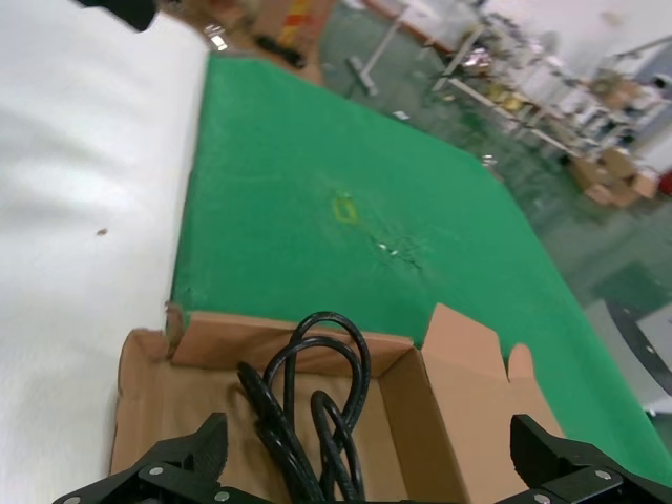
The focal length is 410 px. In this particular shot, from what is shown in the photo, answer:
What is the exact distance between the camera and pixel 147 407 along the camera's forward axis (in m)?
0.232

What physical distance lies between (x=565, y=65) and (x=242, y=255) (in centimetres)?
526.5

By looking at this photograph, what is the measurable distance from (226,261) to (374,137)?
1.318ft

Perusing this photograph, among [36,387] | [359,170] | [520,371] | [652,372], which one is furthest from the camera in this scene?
[652,372]

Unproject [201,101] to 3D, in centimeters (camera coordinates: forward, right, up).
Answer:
(49.6, -16.6, 18.6)

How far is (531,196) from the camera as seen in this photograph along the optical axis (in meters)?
3.416

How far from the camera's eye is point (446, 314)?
1.208 ft

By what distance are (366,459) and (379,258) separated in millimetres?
221

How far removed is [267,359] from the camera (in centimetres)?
28.8

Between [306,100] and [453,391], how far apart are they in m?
0.478

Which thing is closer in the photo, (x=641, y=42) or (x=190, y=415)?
(x=190, y=415)

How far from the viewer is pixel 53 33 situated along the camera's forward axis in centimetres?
43.8

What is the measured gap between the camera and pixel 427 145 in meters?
0.756

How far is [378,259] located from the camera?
0.461 metres

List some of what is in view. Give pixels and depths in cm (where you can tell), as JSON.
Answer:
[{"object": "cord", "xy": [316, 403]}, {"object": "box floor", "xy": [169, 411], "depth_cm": 24.9}]

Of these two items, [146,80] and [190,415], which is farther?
[146,80]

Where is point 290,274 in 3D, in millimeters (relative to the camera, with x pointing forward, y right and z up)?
(378, -44, -18)

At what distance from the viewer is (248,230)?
15.20 inches
